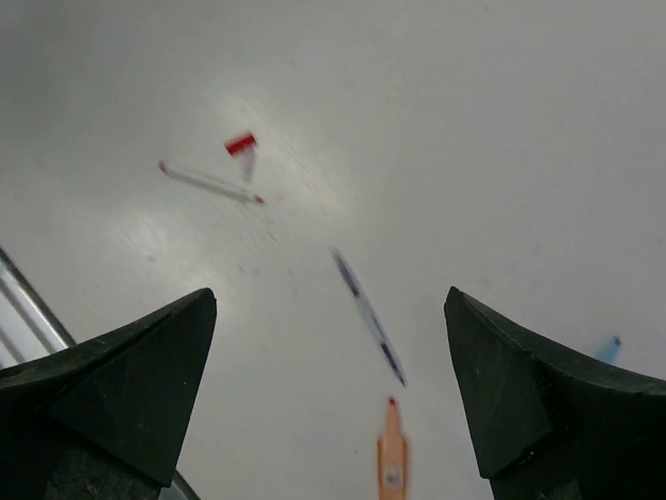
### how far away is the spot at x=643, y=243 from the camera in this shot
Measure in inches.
Its depth is about 15.7 inches.

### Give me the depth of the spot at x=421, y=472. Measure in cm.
The camera is 38.4 centimeters from the spot at x=421, y=472.

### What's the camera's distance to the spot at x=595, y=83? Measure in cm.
Depth: 42.7 centimeters.

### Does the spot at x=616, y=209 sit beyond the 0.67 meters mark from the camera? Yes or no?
no

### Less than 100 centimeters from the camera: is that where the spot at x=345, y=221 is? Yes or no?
yes

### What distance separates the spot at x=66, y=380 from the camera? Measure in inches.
2.9 inches.

